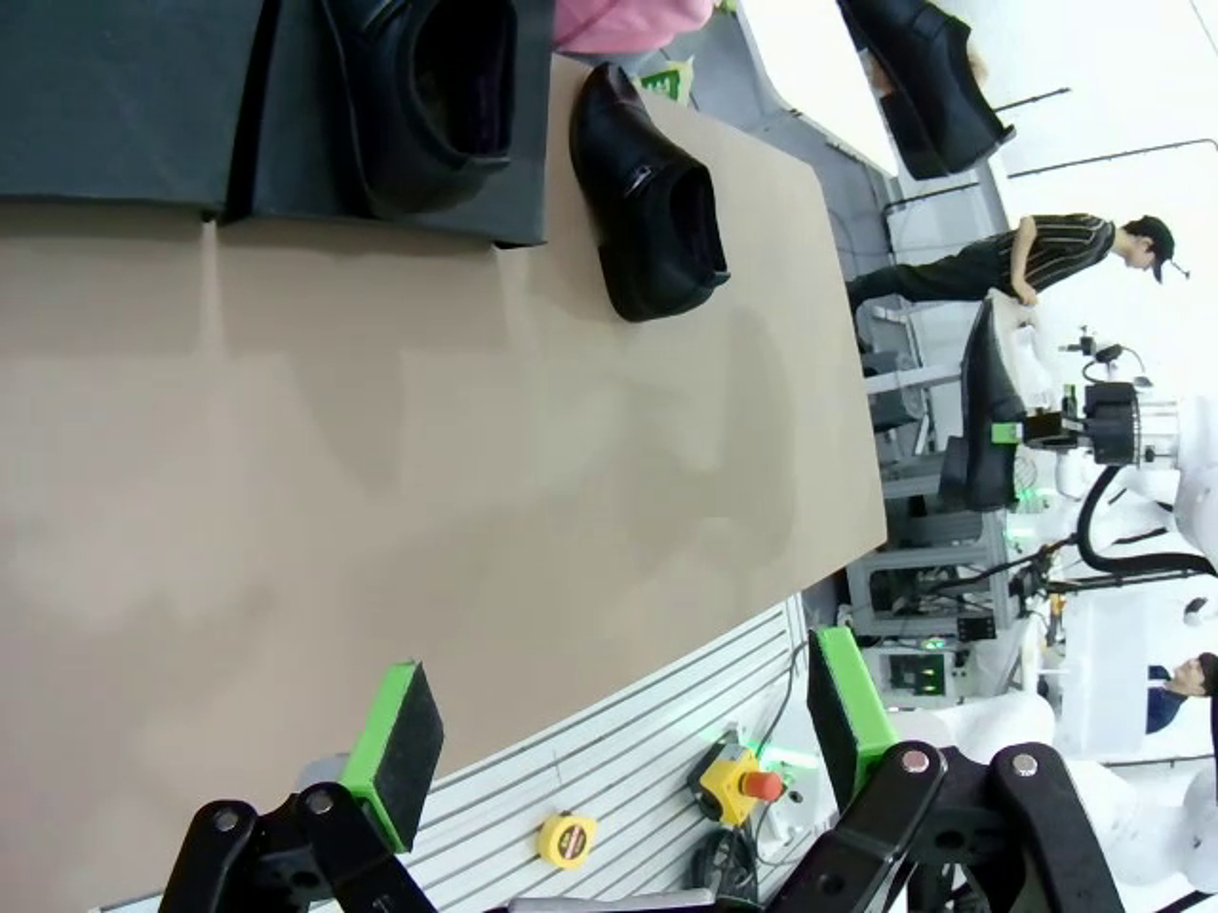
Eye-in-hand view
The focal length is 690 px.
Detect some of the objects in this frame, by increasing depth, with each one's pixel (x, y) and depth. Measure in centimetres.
black shoe box: [126, 101], 25.3 cm
black shoe box: [299, 166], 33.3 cm
black leather shoe: [429, 84], 34.6 cm
black leather shoe: [651, 204], 55.6 cm
yellow tape measure: [566, 839], 65.0 cm
black leather shoe: [979, 472], 74.8 cm

